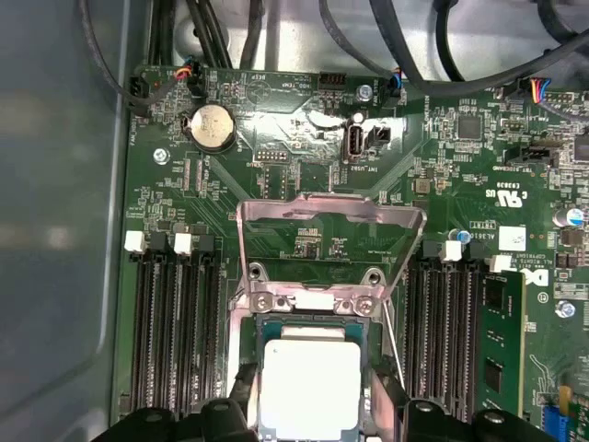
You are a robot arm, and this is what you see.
Say how far the spot at pixel 294,336 is from the raised metal load plate @ 331,231.
My estimate is 51 mm.
distance from the module @ 502,342 to the spot at pixel 552,350?
~45 mm
Which object lies further away from the lens, the spot at pixel 552,350 or the spot at pixel 48,81?
The spot at pixel 552,350 is further away.
Depth of the spot at pixel 294,336 from the viewer?
Maybe 162 mm.
